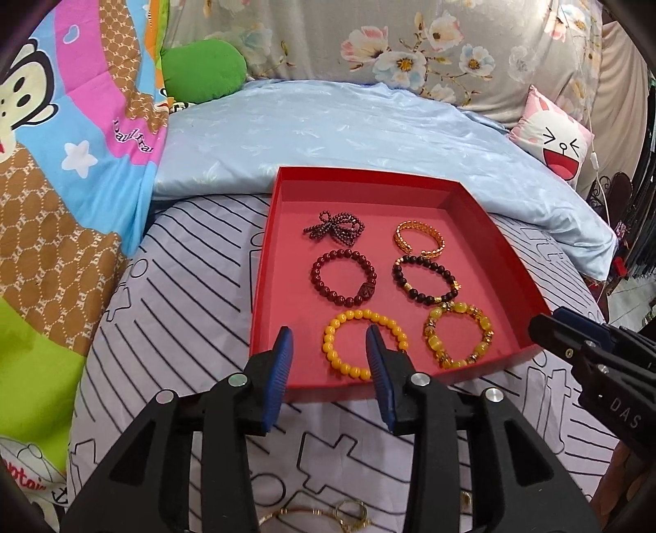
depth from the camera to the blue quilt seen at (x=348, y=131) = 41.6cm.
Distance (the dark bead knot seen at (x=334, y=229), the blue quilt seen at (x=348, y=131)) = 26.5cm.
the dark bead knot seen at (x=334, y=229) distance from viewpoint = 25.9cm.
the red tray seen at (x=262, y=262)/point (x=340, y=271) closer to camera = The red tray seen at (x=262, y=262).
